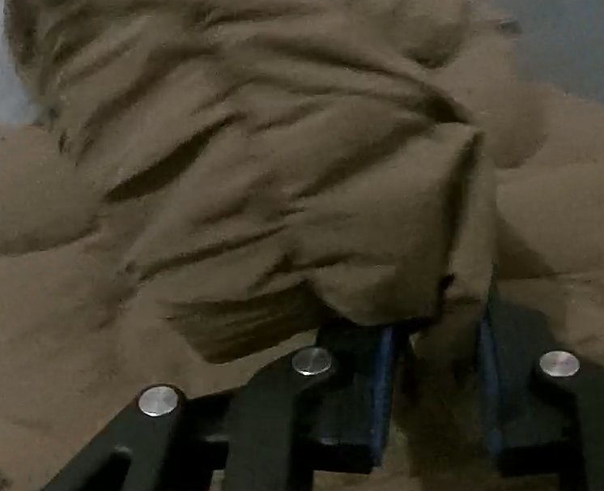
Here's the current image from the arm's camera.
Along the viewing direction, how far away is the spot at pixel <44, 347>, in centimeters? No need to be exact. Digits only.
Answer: 19
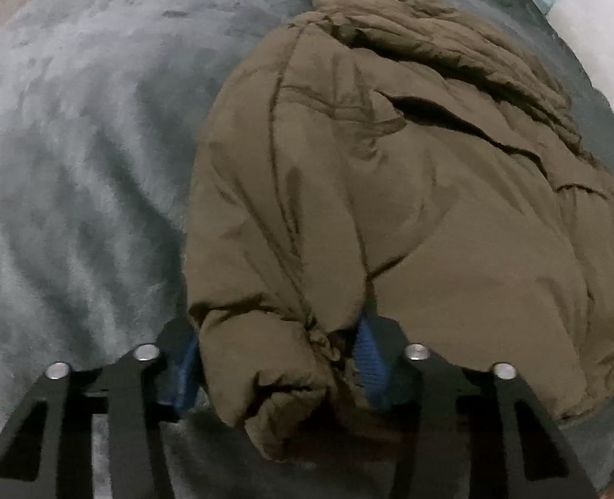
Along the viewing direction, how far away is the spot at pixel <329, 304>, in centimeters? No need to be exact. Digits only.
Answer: 11
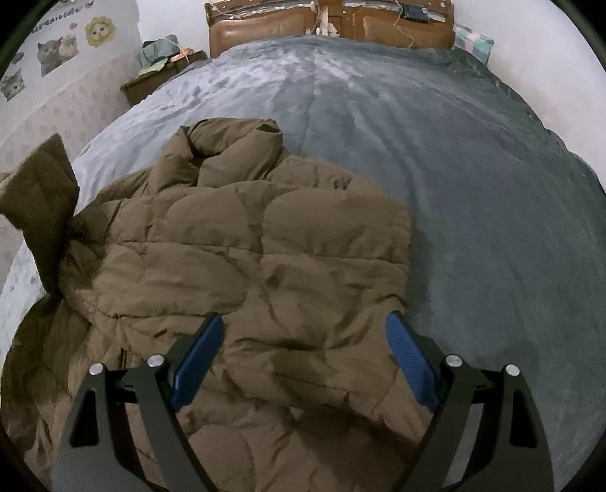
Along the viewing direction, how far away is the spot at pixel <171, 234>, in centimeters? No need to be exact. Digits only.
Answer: 19
